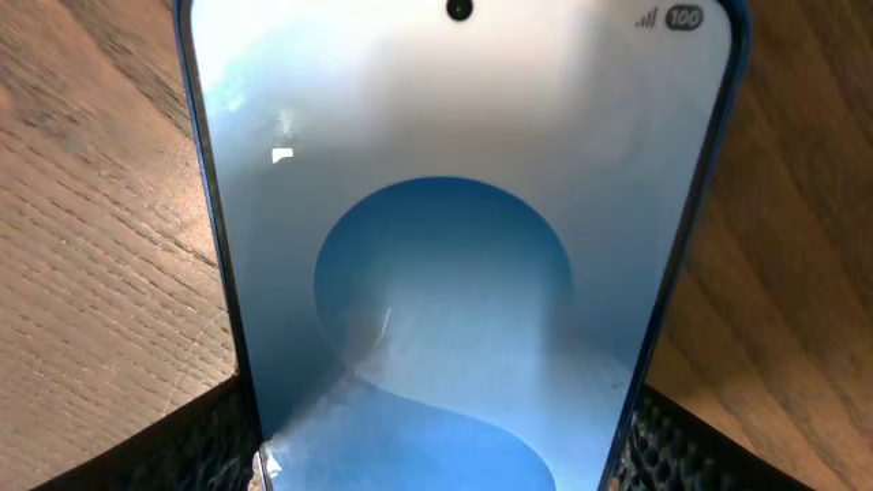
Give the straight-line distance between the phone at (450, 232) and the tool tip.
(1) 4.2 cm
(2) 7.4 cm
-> 1
